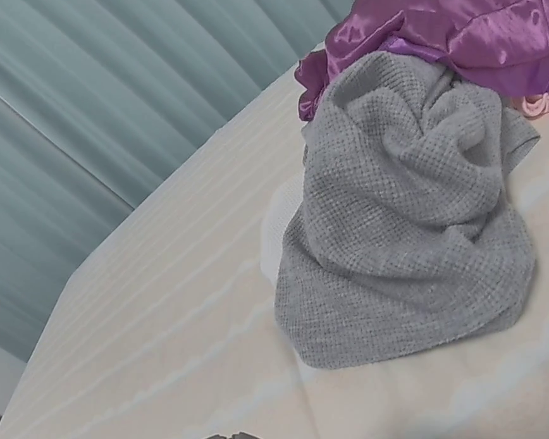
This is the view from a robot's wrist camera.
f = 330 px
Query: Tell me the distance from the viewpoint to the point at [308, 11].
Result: roughly 1.214 m
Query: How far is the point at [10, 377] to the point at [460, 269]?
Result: roughly 2.749 m
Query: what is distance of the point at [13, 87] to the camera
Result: roughly 1.094 m
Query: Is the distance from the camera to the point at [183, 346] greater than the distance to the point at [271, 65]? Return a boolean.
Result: false
